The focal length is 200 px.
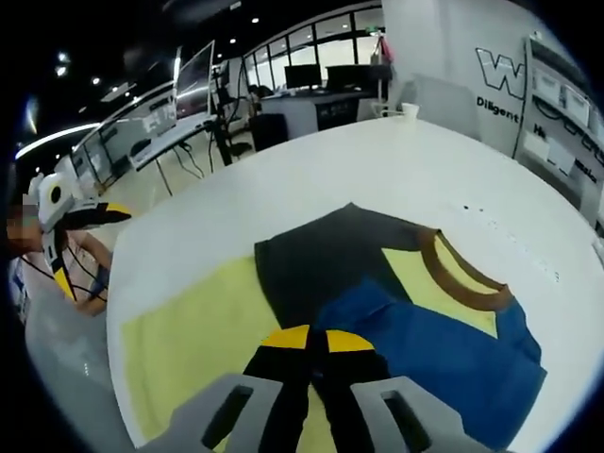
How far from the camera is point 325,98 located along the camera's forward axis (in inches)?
65.77

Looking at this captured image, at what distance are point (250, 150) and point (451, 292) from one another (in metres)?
3.12

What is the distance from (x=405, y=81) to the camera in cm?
158.5

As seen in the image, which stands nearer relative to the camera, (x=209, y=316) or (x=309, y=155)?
(x=209, y=316)

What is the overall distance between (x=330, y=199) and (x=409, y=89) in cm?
221.5

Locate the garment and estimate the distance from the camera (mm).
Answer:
(377,275), 191 mm

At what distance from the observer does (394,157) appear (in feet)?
1.31

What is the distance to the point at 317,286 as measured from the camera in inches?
7.37

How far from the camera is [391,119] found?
2.254ft

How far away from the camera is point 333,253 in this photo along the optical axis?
0.699 feet

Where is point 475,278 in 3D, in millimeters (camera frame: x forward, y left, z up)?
(167, -182, -49)

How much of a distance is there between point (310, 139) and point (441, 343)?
55.3cm

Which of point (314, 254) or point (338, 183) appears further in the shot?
point (338, 183)

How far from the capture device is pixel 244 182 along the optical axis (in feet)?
1.22

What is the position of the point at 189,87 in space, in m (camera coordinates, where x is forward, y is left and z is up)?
(0.418, 0.406, 0.485)

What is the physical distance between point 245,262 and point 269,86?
19.120 feet

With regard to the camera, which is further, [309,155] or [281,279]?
[309,155]

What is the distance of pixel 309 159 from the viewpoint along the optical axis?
41.6cm
